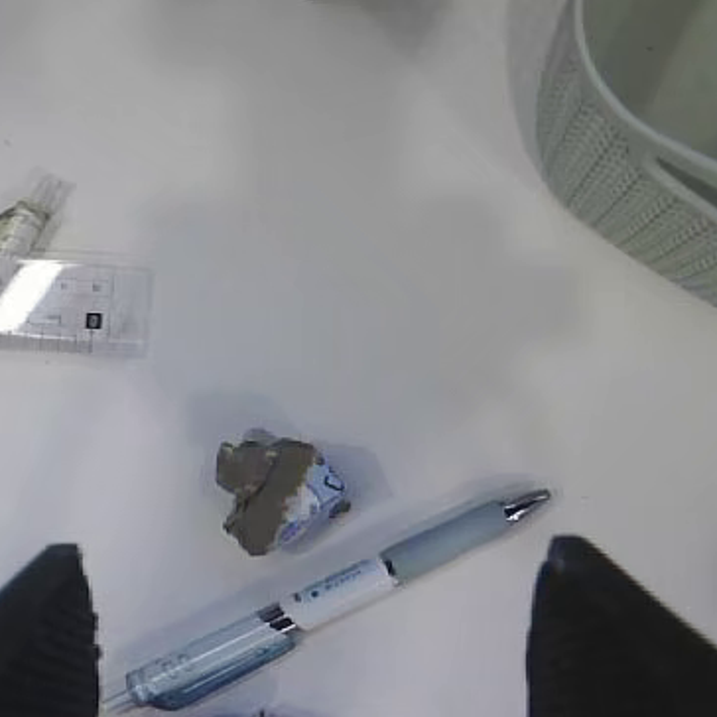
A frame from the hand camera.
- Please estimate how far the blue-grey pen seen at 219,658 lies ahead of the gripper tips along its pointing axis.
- approx. 12.4 cm
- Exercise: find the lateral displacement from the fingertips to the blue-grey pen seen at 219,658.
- left by 2.4 cm
